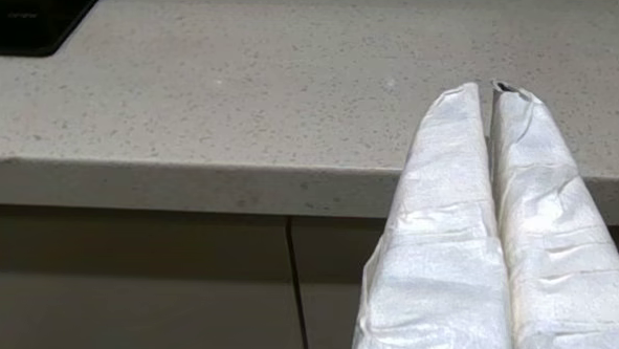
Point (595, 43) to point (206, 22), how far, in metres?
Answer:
It comes to 0.285 metres.
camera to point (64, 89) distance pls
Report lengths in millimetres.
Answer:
Approximately 465 millimetres.
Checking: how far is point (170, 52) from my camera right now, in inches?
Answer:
It's roughly 19.2 inches from the lens.
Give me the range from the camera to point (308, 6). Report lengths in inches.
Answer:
Point (308, 6) sits about 20.5 inches away.
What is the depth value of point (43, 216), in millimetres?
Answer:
481 millimetres or so.
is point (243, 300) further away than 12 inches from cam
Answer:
yes
